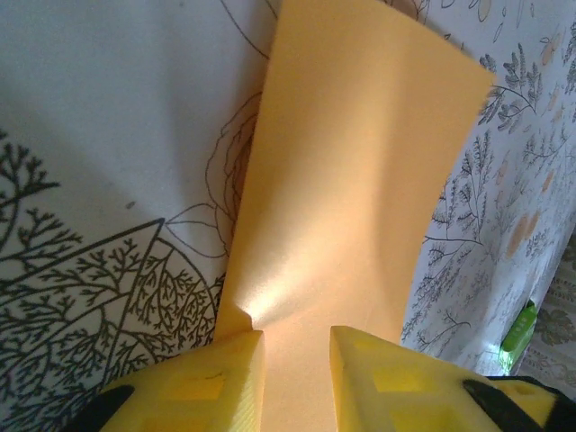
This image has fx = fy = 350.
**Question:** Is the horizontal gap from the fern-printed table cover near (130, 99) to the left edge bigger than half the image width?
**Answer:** no

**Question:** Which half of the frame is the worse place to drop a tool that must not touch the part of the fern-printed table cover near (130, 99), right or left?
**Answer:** left

